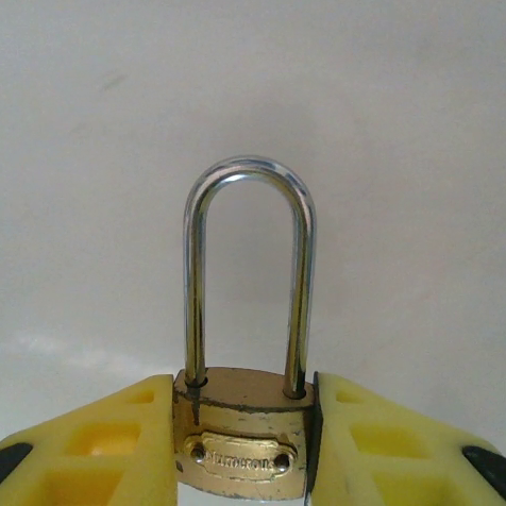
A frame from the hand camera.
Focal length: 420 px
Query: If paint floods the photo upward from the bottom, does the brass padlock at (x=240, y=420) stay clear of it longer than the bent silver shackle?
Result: no
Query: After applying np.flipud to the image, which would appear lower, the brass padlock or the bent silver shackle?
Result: the bent silver shackle
